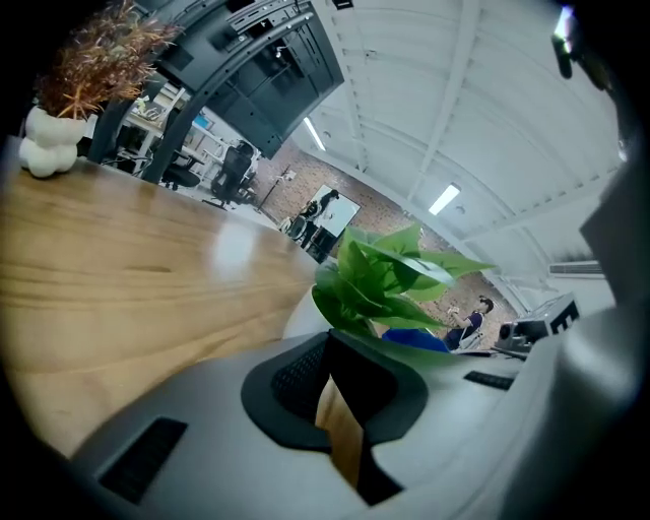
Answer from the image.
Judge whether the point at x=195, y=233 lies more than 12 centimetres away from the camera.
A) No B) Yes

B

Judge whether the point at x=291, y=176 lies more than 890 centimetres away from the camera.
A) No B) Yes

A

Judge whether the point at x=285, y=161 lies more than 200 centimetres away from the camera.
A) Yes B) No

A

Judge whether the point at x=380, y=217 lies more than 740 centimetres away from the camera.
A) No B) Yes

A

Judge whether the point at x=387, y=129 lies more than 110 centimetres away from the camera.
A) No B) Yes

B

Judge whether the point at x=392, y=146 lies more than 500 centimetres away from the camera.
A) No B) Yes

A

